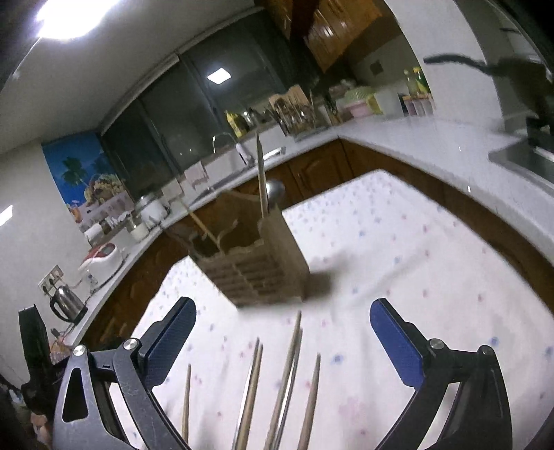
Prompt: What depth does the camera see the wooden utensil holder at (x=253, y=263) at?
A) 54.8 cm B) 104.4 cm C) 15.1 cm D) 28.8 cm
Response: D

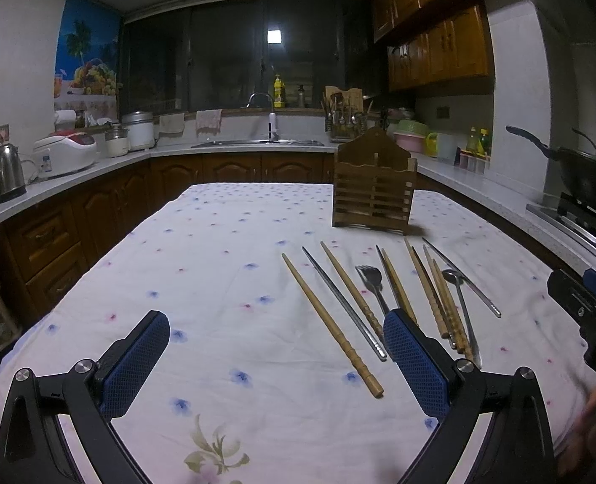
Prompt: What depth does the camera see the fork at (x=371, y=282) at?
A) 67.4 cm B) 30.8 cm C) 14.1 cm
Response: B

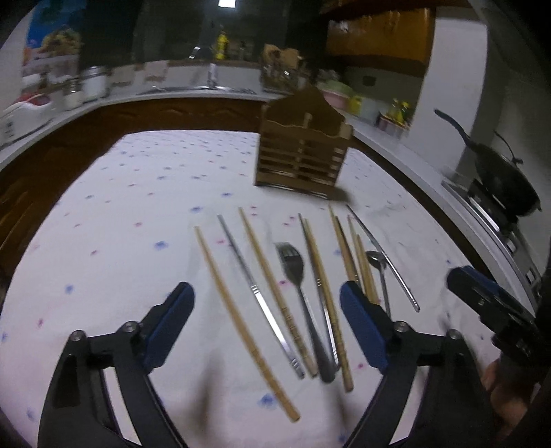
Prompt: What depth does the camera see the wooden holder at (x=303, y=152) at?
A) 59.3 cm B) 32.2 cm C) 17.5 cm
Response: B

